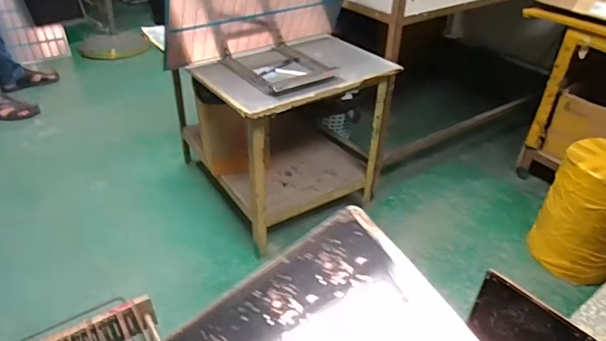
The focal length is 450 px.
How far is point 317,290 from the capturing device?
269mm

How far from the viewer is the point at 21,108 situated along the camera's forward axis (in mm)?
1830

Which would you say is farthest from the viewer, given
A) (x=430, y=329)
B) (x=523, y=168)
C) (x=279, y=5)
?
(x=523, y=168)

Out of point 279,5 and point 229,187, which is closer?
point 279,5

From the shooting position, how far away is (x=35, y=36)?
2.283 metres

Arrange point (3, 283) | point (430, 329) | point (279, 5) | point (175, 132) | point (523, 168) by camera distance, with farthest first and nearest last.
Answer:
1. point (175, 132)
2. point (523, 168)
3. point (3, 283)
4. point (279, 5)
5. point (430, 329)

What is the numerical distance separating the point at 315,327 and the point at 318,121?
131.7cm

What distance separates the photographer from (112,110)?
187.2 cm

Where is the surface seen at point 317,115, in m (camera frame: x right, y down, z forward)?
(0.048, -0.187, 1.547)

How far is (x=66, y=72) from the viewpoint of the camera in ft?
7.412

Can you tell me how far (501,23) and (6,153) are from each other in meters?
1.866

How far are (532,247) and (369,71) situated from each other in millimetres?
680

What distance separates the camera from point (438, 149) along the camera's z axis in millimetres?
1688

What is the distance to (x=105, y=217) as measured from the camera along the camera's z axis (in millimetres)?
1394

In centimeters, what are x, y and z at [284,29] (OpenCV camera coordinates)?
(-4.9, -38.0, 121.8)

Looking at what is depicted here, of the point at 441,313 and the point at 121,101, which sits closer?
the point at 441,313

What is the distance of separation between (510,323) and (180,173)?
4.101 ft

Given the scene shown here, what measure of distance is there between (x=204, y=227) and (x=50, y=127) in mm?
817

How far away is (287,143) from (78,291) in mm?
734

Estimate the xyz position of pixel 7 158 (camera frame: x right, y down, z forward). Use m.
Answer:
(-1.041, -0.043, 1.598)

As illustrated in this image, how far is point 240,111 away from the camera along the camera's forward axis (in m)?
0.966

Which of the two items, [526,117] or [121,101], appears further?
[121,101]

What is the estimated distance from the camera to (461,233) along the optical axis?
127.8 centimetres
